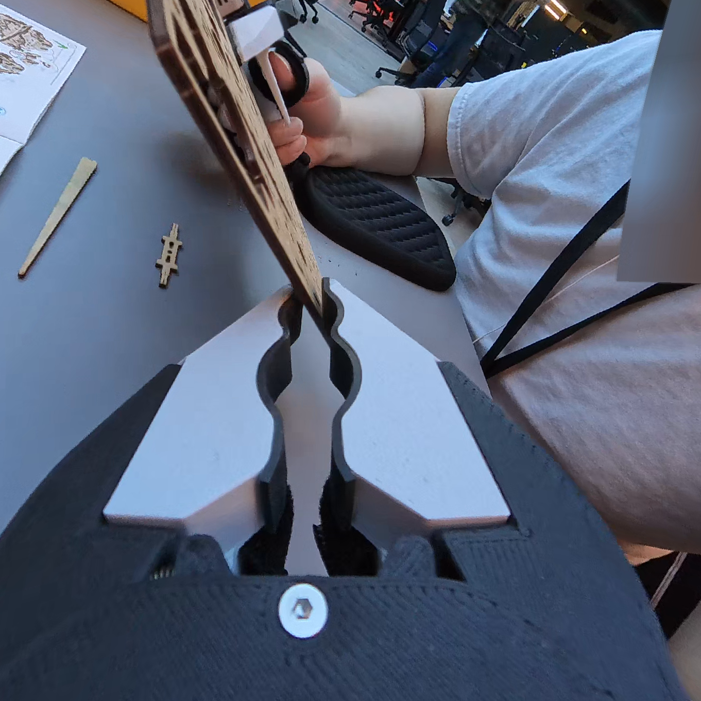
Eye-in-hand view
viewer distance to the spot at pixel (x=19, y=40): 0.259 meters
d(the spot at pixel (x=225, y=463), the spot at pixel (x=297, y=329)): 0.060 meters
distance from camera to the spot at pixel (x=225, y=463): 0.073 meters
the spot at pixel (x=353, y=40) to the spot at pixel (x=208, y=529) straight line: 5.821 meters
front-most of the spot at pixel (x=63, y=263), the spot at pixel (x=208, y=529): the spot at pixel (x=208, y=529)
